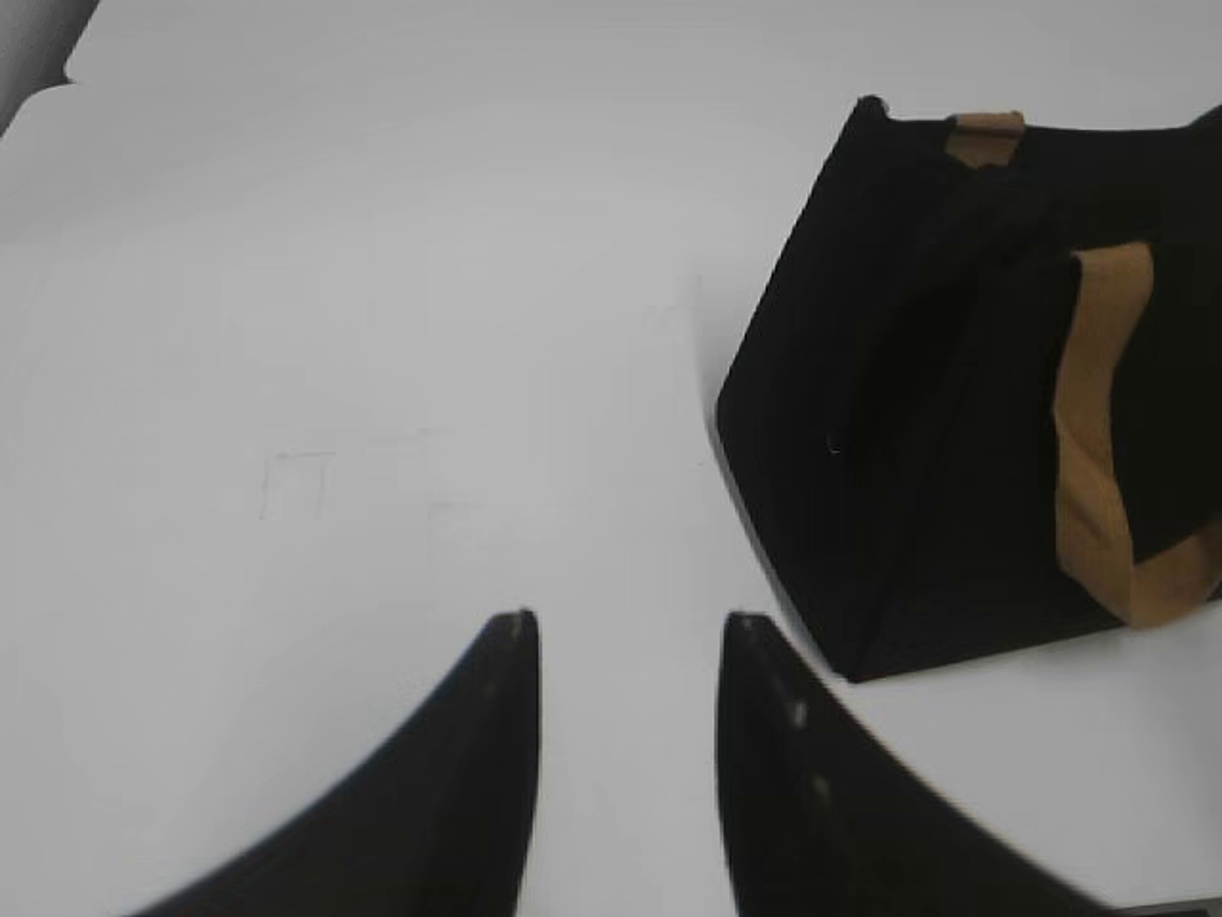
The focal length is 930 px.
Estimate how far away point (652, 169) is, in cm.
61.3
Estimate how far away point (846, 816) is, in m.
0.075
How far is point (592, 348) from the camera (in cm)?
50.0
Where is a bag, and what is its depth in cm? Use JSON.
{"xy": [919, 419], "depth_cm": 30.8}
